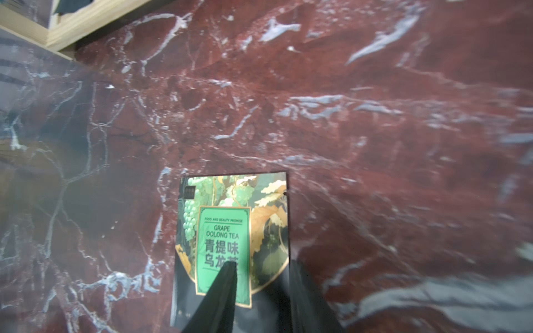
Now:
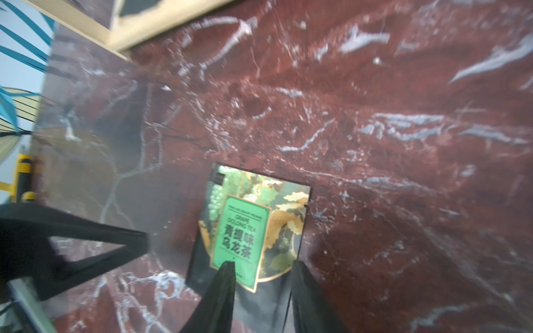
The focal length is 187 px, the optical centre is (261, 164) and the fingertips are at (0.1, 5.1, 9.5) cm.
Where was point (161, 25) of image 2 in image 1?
[99, 23]
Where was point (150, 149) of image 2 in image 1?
[96, 151]
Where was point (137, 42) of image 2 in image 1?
[77, 41]
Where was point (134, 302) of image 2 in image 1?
[84, 310]
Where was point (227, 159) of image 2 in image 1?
[168, 152]
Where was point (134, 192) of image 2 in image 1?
[82, 196]
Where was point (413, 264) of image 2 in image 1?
[323, 231]
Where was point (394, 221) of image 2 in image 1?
[308, 194]
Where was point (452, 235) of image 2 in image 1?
[351, 200]
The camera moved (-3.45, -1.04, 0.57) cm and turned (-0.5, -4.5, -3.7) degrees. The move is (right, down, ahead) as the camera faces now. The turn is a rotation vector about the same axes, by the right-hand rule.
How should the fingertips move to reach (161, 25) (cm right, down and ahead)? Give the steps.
Match in image 1: (99, 23)
Lens distortion: small
Corrected for the turn = (99, 23) rotated by (0.5, 4.5, 3.7) degrees = (131, 20)
Parallax in x = 131 - 161 = -30 px
Pixels from centre = 131 - 261 = -130 px
Depth = (focal length * move right - pixels from centre * move ahead) / parallax = (187 * (-3.45) - (-130) * 0.57) / (-30) = (-645.15 - (-74.1)) / (-30) = -571.05 / (-30) = 19.0 cm
Right of the camera: about -10.2 cm
Down from the camera: about -13.1 cm
Offset = (right, down, depth) - fingertips = (-10.2, -13.1, 19.0) - (0.1, 5.1, 9.5) = (-10.3, -18.2, 9.5) cm
Between the fingers? no
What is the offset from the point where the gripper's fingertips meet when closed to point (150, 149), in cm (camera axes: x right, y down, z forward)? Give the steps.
Match in image 1: (96, 151)
Lens distortion: small
Corrected for the turn = (96, 151) rotated by (0.5, 4.5, 3.7) degrees = (121, 141)
Parallax in x = 121 - 150 = -29 px
Pixels from centre = 121 - 261 = -140 px
Depth = (focal length * move right - pixels from centre * move ahead) / parallax = (187 * (-3.45) - (-140) * 0.57) / (-29) = (-645.15 - (-79.8)) / (-29) = -565.35 / (-29) = 19.5 cm
Right of the camera: about -11.6 cm
Down from the camera: about -1.4 cm
Offset = (right, down, depth) - fingertips = (-11.6, -1.4, 19.5) - (0.1, 5.1, 9.5) = (-11.7, -6.5, 10.0) cm
Between the fingers? no
